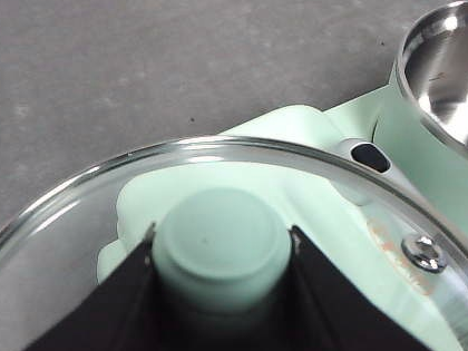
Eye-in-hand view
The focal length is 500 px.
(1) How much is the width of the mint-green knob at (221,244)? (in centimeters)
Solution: That'd be about 2.8 cm.
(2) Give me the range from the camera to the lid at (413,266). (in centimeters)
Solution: Close to 16.7 cm.
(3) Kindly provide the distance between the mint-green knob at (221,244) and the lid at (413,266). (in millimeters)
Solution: I'd say 91 mm.
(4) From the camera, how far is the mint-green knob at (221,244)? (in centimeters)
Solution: 10.5 cm.
